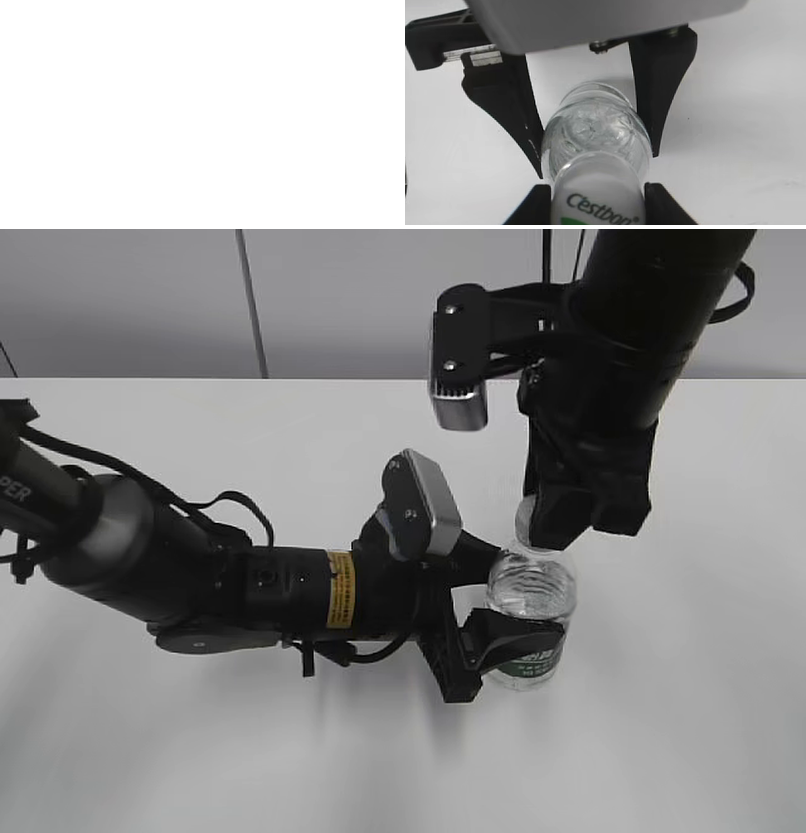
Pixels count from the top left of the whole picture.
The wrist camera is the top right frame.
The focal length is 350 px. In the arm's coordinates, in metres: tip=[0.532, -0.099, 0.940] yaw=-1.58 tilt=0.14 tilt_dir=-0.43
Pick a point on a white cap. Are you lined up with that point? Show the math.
White cap: at (596, 218)
Spot straight below the gripper: (598, 213)
Offset right in the image ≈ -0.002 m
Offset up in the image ≈ 0.005 m
Image right, in the arm's axes = (cos(yaw), sin(yaw)) = (cos(-1.58), sin(-1.58)) = (-0.009, -1.000)
Image up, in the arm's axes = (-sin(yaw), cos(yaw)) = (1.000, -0.009)
Move = offset right × image right + offset up × image up = -0.002 × (-0.009, -1.000) + 0.005 × (1.000, -0.009) = (0.005, 0.002) m
Goal = tip + move = (0.532, -0.099) + (0.005, 0.002) = (0.537, -0.097) m
Distance to move = √(0.005² + 0.002²) = 0.005 m
Lined up (within 0.02 m)? 0.005 < 0.02, so yes
